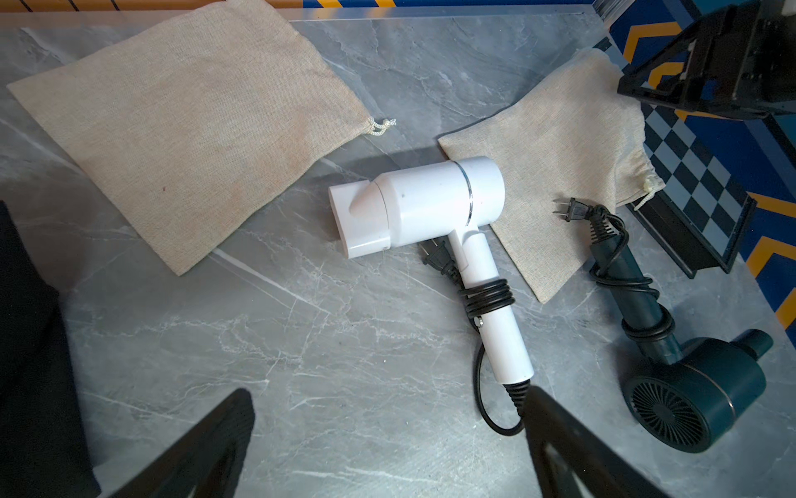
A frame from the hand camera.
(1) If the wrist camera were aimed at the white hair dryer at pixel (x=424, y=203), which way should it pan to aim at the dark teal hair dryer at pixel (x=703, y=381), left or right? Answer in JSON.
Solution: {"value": "right"}
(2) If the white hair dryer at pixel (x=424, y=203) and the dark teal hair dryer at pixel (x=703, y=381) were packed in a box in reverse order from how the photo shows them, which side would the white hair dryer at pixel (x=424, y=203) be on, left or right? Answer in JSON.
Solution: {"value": "right"}
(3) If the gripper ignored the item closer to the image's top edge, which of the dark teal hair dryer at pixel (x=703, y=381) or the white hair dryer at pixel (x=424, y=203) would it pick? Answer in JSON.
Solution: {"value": "the dark teal hair dryer"}
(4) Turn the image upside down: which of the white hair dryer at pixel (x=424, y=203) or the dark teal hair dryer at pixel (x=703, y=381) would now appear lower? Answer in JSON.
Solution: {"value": "the white hair dryer"}
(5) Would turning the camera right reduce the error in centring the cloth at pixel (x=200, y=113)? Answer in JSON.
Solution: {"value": "no"}
